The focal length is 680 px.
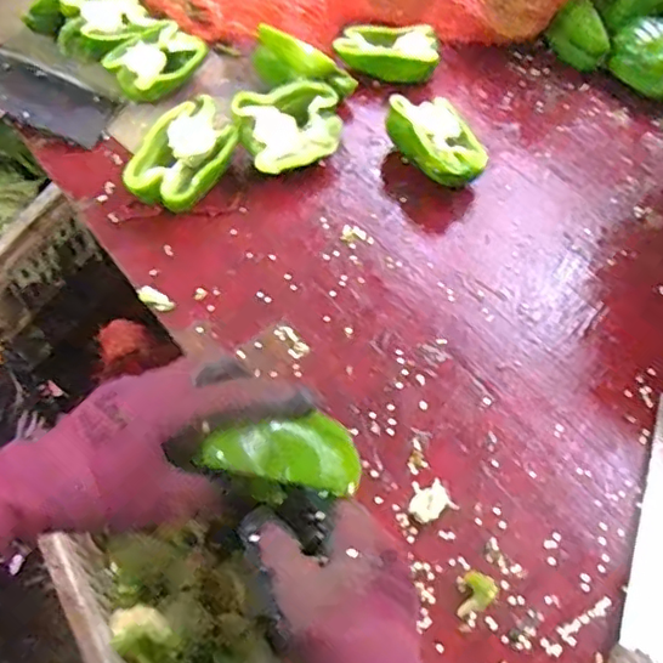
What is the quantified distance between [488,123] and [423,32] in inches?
5.40

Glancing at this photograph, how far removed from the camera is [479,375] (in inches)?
21.03

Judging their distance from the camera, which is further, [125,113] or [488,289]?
[125,113]

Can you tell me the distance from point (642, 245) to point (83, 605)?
556mm

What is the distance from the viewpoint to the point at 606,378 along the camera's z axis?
1.773ft

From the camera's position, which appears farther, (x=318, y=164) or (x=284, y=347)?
(x=318, y=164)

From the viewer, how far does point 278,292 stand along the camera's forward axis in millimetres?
574

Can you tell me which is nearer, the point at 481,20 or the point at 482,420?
the point at 482,420

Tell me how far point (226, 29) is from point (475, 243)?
1.328 feet

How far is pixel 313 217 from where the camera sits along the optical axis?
0.61 meters

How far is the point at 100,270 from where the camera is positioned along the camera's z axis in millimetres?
906

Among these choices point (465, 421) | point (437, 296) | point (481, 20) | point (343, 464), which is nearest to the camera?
point (343, 464)

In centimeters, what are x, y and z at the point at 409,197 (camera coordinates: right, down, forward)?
(7.4, -12.7, 64.2)

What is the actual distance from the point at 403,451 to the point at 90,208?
0.38 meters

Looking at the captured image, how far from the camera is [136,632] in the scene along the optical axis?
1.769ft

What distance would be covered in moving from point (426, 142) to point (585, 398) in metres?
0.26

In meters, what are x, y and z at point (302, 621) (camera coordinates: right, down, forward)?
(-0.014, 0.143, 0.334)

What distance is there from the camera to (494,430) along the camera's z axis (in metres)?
0.51

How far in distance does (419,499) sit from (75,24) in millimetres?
630

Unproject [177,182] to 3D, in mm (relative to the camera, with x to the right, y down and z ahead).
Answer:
(-137, -133, 605)

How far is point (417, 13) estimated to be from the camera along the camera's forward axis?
2.464ft

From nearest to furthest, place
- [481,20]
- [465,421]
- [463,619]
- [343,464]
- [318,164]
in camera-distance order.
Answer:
[343,464], [463,619], [465,421], [318,164], [481,20]

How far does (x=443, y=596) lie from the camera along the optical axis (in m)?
0.44
